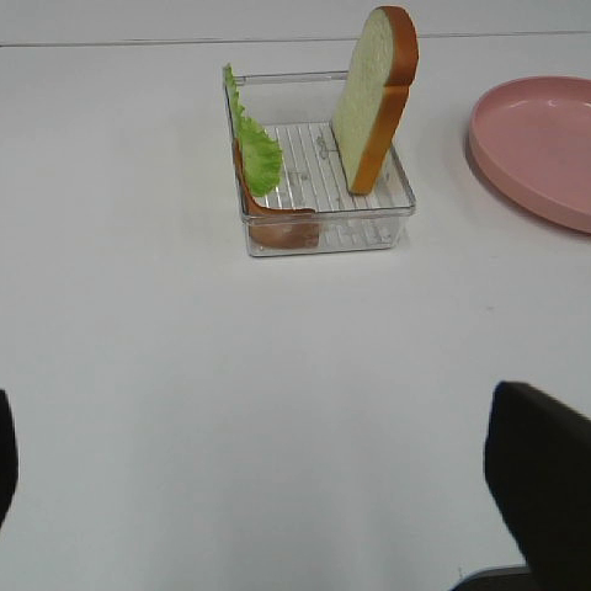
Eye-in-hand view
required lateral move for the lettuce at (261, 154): right
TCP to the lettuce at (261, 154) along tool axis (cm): 42
